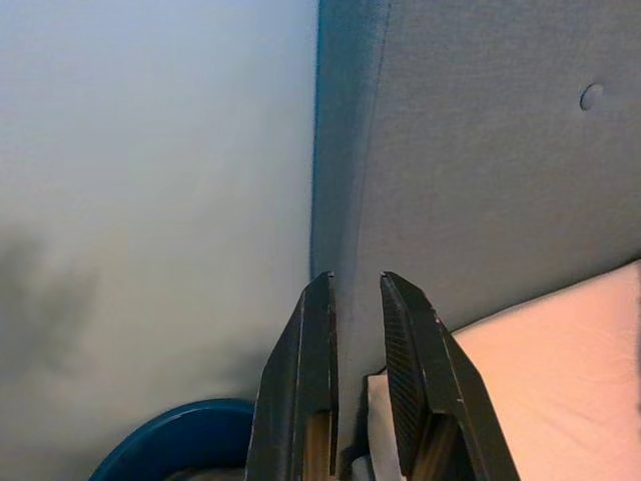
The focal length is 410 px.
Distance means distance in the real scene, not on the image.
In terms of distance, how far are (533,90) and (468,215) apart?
4.45 inches

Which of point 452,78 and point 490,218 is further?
point 490,218

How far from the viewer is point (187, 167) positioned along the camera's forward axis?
33.7cm

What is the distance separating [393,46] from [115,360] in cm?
43.0

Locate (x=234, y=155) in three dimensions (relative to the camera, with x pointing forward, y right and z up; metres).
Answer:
(0.345, -0.073, 0.068)

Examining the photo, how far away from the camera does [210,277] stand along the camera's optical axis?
427 mm

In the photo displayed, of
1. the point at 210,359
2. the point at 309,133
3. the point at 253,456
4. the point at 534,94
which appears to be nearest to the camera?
the point at 253,456

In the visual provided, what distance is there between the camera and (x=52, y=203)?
0.316m

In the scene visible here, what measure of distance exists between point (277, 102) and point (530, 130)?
204mm

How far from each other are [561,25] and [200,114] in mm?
260

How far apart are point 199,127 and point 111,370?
31.5 centimetres

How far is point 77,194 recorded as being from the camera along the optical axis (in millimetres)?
318

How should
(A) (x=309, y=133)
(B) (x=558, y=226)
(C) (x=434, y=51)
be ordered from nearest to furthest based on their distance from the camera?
1. (C) (x=434, y=51)
2. (A) (x=309, y=133)
3. (B) (x=558, y=226)

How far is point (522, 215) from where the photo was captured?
1.305 ft

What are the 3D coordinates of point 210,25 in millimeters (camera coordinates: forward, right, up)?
(273, -74, 142)

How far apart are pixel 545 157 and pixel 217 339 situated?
0.400 metres

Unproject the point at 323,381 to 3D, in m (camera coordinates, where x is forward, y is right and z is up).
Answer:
(0.070, 0.000, -0.025)

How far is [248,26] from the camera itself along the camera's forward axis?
282 millimetres

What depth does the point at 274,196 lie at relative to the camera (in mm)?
389

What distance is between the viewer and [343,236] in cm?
33.1

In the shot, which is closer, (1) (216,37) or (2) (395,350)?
(2) (395,350)

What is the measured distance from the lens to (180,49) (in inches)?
10.89

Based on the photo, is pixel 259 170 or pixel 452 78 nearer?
pixel 452 78
